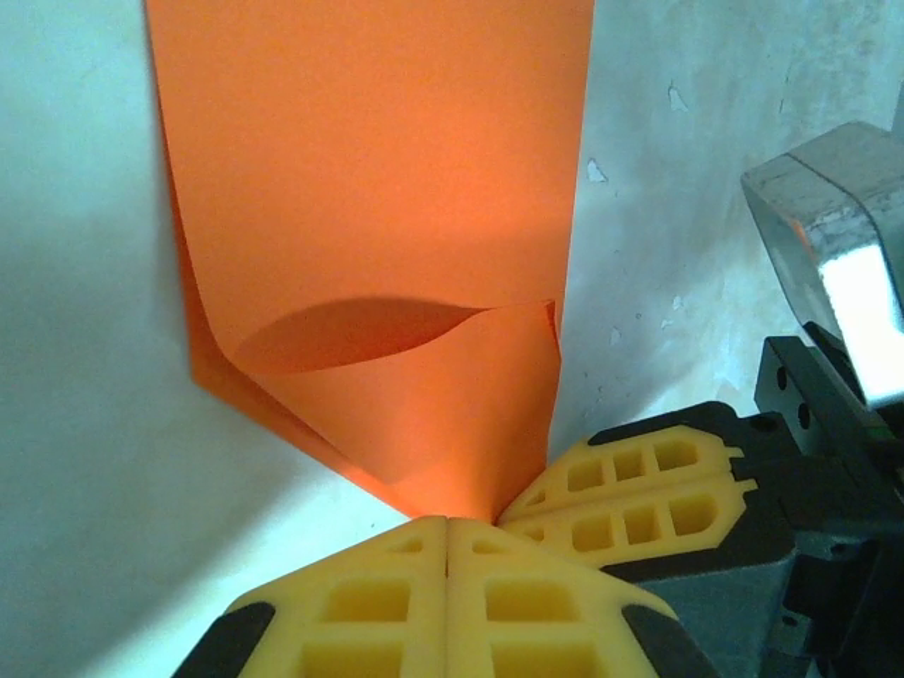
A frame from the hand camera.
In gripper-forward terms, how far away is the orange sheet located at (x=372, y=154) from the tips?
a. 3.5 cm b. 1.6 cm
a.
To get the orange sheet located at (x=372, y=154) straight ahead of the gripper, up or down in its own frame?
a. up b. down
a.
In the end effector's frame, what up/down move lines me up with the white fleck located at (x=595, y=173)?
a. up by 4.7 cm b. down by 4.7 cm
a.
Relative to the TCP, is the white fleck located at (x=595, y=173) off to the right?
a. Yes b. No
a.
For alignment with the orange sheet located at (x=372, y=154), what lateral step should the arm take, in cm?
Left by 1.4 cm
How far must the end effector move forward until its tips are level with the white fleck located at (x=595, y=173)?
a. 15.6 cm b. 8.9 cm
b.
